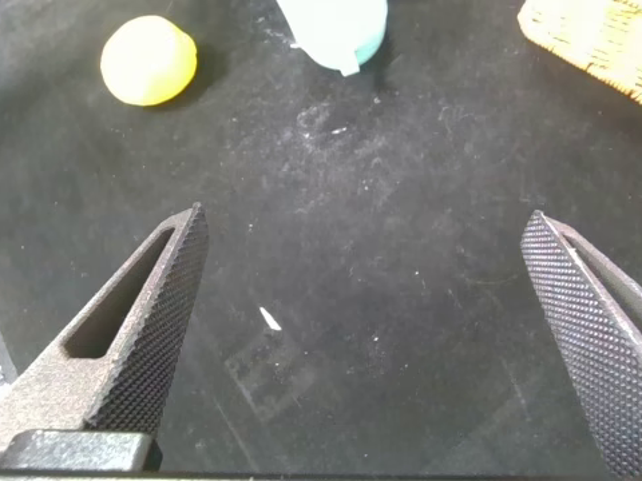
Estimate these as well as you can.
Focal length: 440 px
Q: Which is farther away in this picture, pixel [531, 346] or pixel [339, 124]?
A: pixel [339, 124]
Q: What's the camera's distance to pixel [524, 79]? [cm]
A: 29.9
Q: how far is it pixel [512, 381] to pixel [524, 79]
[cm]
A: 20.4
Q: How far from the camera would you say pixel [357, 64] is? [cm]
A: 33.8
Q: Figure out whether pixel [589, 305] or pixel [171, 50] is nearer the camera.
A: pixel [589, 305]
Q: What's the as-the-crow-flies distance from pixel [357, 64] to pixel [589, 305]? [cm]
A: 29.1
